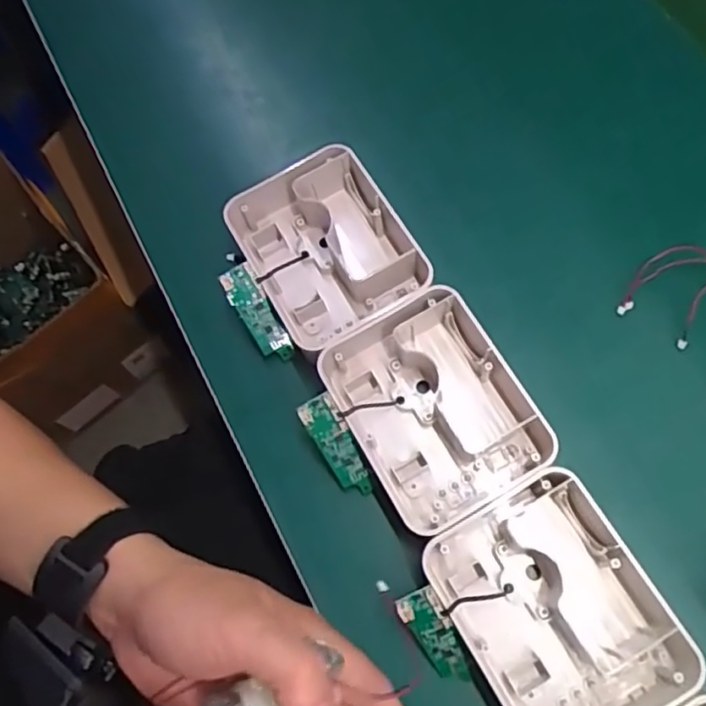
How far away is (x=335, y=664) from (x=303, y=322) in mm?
222

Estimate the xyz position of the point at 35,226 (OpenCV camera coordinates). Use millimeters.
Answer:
(-573, -229, 1183)

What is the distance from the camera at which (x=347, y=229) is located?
19.40 inches

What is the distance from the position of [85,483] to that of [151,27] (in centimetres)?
54.2

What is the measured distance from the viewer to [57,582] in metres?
0.316

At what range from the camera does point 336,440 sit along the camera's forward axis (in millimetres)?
394

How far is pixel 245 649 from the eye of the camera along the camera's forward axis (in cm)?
26.4

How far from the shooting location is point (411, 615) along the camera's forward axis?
0.349 metres

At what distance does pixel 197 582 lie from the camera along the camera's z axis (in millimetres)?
298

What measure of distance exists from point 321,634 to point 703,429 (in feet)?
0.888

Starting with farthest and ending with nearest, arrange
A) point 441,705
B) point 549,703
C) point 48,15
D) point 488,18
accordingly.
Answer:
point 488,18
point 48,15
point 441,705
point 549,703

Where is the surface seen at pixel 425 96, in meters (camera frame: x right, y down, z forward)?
(0.104, -0.367, 0.928)

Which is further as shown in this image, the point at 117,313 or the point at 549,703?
the point at 117,313

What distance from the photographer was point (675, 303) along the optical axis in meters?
0.416

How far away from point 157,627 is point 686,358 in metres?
0.345

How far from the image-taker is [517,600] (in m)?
0.376

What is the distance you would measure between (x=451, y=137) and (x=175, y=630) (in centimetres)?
86.6

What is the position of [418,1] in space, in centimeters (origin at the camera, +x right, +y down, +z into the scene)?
(7.8, -41.6, 76.6)

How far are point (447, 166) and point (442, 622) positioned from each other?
0.846 metres

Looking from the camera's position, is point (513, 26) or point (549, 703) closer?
point (549, 703)

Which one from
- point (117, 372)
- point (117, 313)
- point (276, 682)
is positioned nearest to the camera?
point (276, 682)

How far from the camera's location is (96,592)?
0.308 meters

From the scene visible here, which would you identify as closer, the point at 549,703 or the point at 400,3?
the point at 549,703
